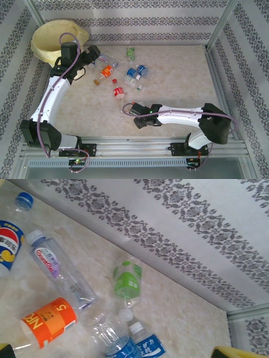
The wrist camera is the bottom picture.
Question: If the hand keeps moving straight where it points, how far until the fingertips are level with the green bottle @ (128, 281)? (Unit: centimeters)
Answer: 34.6 centimeters

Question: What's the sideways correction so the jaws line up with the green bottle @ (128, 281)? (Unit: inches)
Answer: right by 1.5 inches

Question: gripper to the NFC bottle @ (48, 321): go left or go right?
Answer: left

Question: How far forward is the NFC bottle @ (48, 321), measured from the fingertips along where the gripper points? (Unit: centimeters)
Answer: 18.6 centimeters

